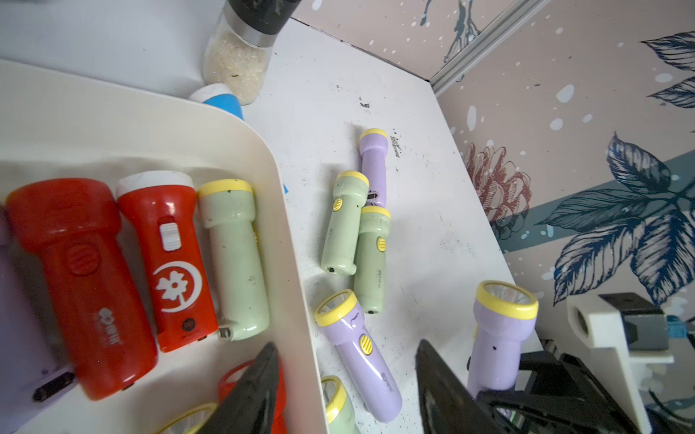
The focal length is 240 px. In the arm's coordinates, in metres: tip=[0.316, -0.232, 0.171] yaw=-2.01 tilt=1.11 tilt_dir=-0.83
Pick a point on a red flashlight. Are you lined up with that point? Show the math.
Red flashlight: pixel (155, 195)
Going straight down, the gripper lands at: (236, 354)
Error right in the picture ≈ -0.084 m
Error up in the picture ≈ 0.090 m
Picture right, in the arm's axes = (cos(yaw), sin(yaw)) = (cos(-2.01), sin(-2.01)) = (-0.425, -0.905)
Picture up, in the arm's axes = (-sin(yaw), cos(yaw)) = (0.905, -0.425)
Move = error right × picture right + error up × picture up = -0.084 × (-0.425, -0.905) + 0.090 × (0.905, -0.425) = (0.117, 0.038) m
Target = tip + move = (0.316, -0.232) + (0.117, 0.038) = (0.433, -0.194) m
Length of the move = √(0.117² + 0.038²) = 0.123 m
Lined up (within 0.02 m)? 0.123 ≥ 0.02, so no
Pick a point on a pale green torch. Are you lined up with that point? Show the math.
Pale green torch: pixel (225, 196)
Going straight down, the gripper lands at: (236, 354)
Error right in the picture ≈ -0.042 m
Error up in the picture ≈ 0.105 m
Picture right, in the arm's axes = (cos(yaw), sin(yaw)) = (cos(-2.01), sin(-2.01)) = (-0.425, -0.905)
Picture up, in the arm's axes = (-sin(yaw), cos(yaw)) = (0.905, -0.425)
Move = error right × picture right + error up × picture up = -0.042 × (-0.425, -0.905) + 0.105 × (0.905, -0.425) = (0.113, -0.007) m
Target = tip + move = (0.316, -0.232) + (0.113, -0.007) = (0.429, -0.239) m
Length of the move = √(0.113² + (-0.007)²) = 0.113 m
Lined up (within 0.02 m)? 0.113 ≥ 0.02, so no
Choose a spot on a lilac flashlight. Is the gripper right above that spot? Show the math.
Lilac flashlight: pixel (338, 314)
Going straight down, the gripper lands at: (236, 354)
Error right in the picture ≈ 0.076 m
Error up in the picture ≈ 0.031 m
Picture right, in the arm's axes = (cos(yaw), sin(yaw)) = (cos(-2.01), sin(-2.01)) = (-0.425, -0.905)
Picture up, in the arm's axes = (-sin(yaw), cos(yaw)) = (0.905, -0.425)
Move = error right × picture right + error up × picture up = 0.076 × (-0.425, -0.905) + 0.031 × (0.905, -0.425) = (-0.004, -0.082) m
Target = tip + move = (0.316, -0.232) + (-0.004, -0.082) = (0.312, -0.314) m
Length of the move = √((-0.004)² + (-0.082)²) = 0.082 m
Lined up (within 0.02 m)? 0.082 ≥ 0.02, so no
